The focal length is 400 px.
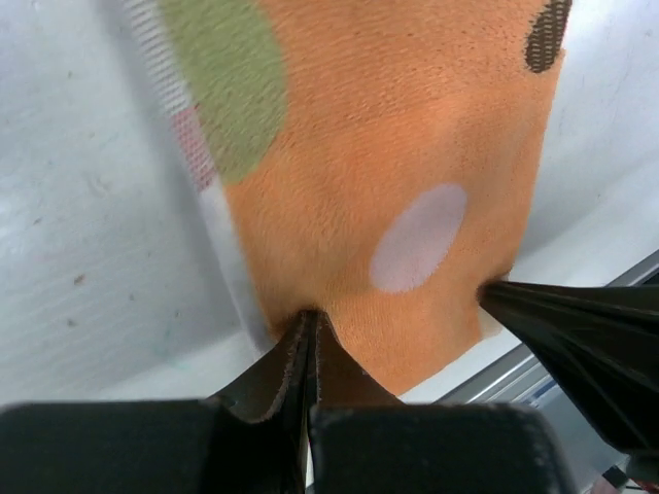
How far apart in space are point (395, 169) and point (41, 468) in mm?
122

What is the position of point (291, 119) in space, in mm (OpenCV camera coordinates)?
(-13, -37, 113)

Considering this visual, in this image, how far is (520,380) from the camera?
0.971 feet

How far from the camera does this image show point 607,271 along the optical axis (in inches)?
11.10

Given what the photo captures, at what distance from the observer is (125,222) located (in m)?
0.111

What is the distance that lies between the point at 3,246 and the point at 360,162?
0.328ft

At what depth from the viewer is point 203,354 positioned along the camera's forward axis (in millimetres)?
148

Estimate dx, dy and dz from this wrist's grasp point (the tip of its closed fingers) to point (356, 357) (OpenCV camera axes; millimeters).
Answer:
(17, 21, 22)

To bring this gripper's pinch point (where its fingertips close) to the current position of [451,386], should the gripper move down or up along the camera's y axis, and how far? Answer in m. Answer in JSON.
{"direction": "down", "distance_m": 0.063}

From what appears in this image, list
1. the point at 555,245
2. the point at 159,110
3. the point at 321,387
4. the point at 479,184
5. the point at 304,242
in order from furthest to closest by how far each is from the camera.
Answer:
1. the point at 555,245
2. the point at 479,184
3. the point at 304,242
4. the point at 159,110
5. the point at 321,387

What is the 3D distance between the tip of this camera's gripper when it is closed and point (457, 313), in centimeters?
8.0

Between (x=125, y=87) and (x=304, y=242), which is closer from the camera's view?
(x=125, y=87)

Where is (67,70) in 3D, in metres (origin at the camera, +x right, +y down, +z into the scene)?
(-0.060, -0.040, 0.089)

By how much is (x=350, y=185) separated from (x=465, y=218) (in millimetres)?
60

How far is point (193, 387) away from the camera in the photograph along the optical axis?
0.504 feet

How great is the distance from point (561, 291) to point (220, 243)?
13.1 centimetres

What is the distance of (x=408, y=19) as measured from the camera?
116 mm

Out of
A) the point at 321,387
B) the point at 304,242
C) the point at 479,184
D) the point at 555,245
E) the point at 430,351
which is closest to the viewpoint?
the point at 321,387

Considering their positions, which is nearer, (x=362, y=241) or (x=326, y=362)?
(x=326, y=362)

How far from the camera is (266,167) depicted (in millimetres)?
116

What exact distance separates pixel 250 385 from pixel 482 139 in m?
0.119

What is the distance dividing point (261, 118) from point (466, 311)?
136mm

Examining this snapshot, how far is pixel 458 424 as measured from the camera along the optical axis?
33mm

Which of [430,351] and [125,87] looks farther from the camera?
[430,351]

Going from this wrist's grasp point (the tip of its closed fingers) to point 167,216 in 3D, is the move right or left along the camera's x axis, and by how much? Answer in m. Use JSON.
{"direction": "left", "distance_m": 0.041}

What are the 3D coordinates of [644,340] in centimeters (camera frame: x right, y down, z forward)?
(10.0, 2.9, 12.9)

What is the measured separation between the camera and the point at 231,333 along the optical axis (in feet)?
0.491
